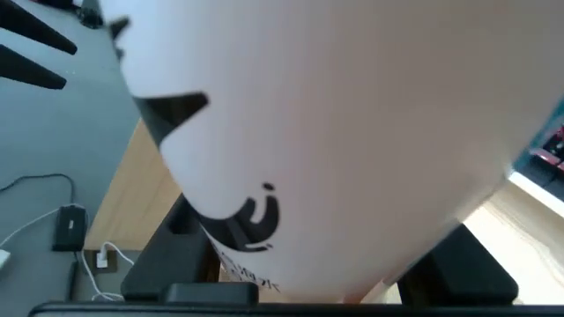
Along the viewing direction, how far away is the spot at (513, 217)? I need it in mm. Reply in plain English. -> The spot at (513, 217) sits 546 mm from the camera.
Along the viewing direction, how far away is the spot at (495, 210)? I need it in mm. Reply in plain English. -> The spot at (495, 210) sits 570 mm from the camera.
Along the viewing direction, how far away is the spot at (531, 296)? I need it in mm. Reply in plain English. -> The spot at (531, 296) sits 500 mm from the camera.
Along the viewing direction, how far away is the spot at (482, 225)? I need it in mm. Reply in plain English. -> The spot at (482, 225) sits 581 mm from the camera.
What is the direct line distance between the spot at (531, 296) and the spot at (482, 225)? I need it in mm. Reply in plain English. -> The Euclidean distance from the spot at (531, 296) to the spot at (482, 225) measures 135 mm.
